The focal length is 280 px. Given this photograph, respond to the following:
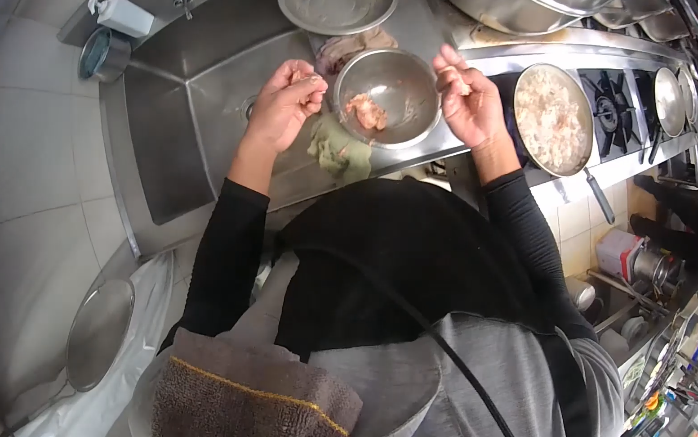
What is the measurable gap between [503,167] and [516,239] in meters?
0.102

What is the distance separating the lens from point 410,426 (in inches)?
4.87

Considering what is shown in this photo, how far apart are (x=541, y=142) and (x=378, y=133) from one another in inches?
15.60

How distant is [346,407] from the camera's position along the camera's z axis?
0.413 feet

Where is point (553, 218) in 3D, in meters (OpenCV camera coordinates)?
(1.225, -0.006, 1.327)

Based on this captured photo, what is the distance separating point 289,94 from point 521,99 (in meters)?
0.522

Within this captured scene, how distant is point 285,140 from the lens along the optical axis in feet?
1.187

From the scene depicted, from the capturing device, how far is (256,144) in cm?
33.7

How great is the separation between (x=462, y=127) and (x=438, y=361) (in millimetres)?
296

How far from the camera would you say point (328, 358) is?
170mm

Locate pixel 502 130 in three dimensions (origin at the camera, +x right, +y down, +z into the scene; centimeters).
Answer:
(20.8, -12.1, 32.3)

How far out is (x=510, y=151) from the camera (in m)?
0.329

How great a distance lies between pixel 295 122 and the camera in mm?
368

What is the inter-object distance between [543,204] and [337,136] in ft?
4.884

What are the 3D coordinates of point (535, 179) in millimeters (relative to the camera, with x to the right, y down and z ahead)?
(474, -104, 584)

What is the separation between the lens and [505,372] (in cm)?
14.5

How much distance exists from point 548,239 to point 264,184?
0.410m

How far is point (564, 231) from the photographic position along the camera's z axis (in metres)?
1.324
